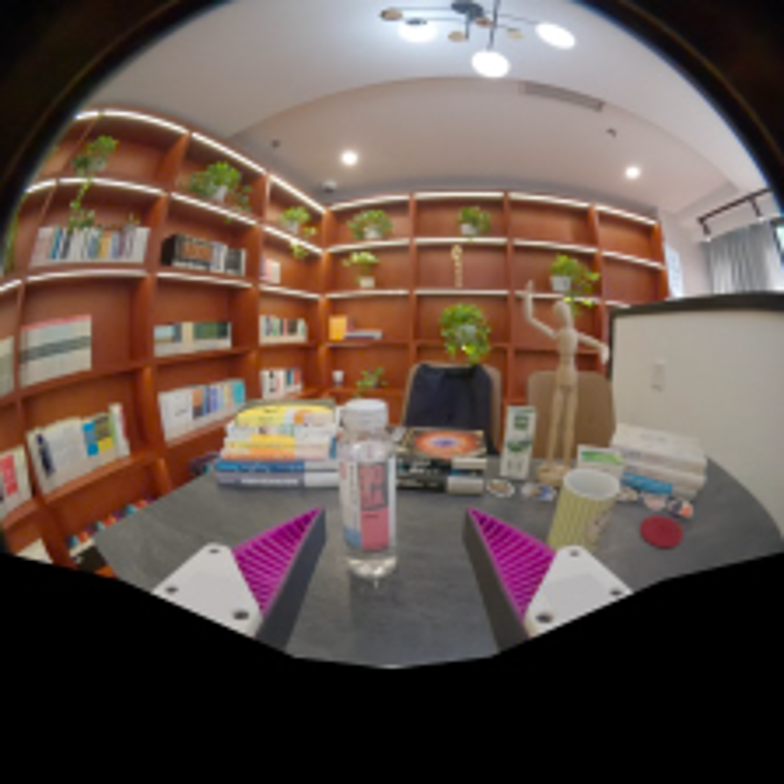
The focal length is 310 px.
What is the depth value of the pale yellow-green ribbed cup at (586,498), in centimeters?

26.6

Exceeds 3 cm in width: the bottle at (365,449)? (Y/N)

Y

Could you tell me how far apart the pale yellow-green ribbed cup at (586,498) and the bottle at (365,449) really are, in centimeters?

24.1

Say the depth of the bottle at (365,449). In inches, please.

10.1

